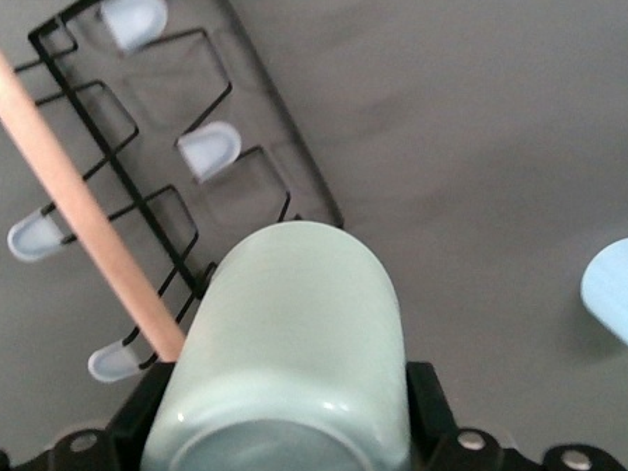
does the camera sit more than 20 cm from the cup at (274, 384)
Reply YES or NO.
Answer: NO
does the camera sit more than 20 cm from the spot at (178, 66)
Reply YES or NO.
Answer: YES
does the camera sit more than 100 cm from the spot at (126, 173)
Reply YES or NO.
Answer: NO
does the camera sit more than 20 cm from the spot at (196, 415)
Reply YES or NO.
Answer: NO
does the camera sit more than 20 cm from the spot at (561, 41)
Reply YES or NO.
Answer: YES
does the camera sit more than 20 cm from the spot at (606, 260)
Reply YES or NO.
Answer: YES
